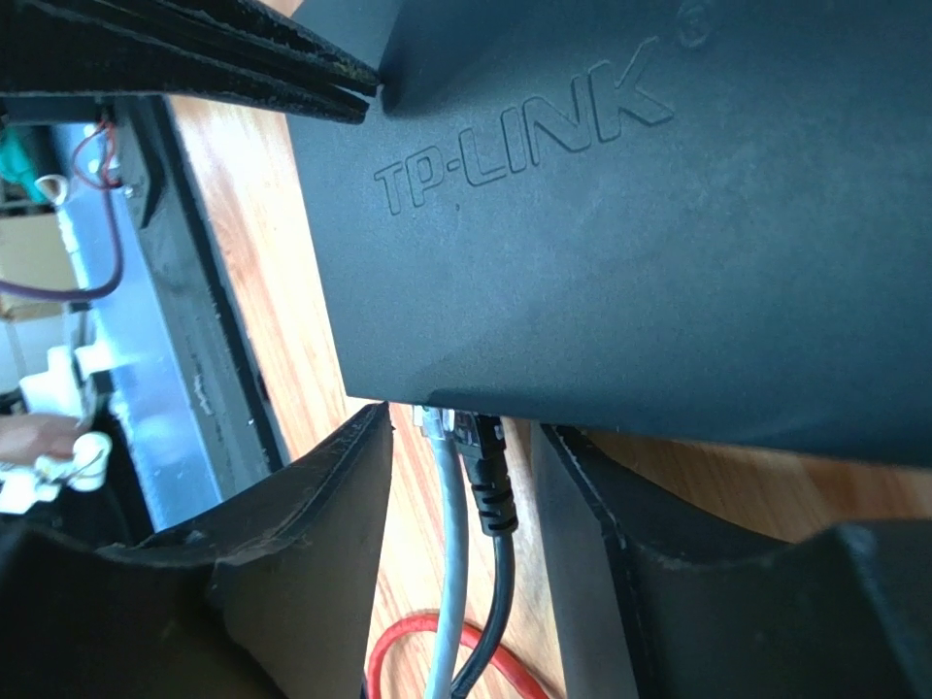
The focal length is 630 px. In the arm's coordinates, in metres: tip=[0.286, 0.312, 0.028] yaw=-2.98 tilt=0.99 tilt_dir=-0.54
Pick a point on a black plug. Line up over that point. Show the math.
Black plug: at (483, 459)
Going straight down, the gripper lands at: (467, 419)
Gap right in the picture ~ 0.006 m
Gap up in the picture ~ -0.008 m
Picture right, in the arm's axes = (cos(yaw), sin(yaw)) = (cos(-2.98), sin(-2.98)) = (-0.987, -0.161)
Picture up, in the arm's axes = (-sin(yaw), cos(yaw)) = (0.161, -0.987)
Move = gap right * picture right + gap up * picture up = 0.006 * (-0.987, -0.161) + (-0.008) * (0.161, -0.987) = (-0.007, 0.007) m
Target = tip + move = (0.286, 0.312) + (-0.007, 0.007) = (0.279, 0.319) m
Distance to move = sqrt((-0.007)**2 + 0.007**2) = 0.010 m
Lined up before the move (within 0.02 m)? 0.010 < 0.02, so yes
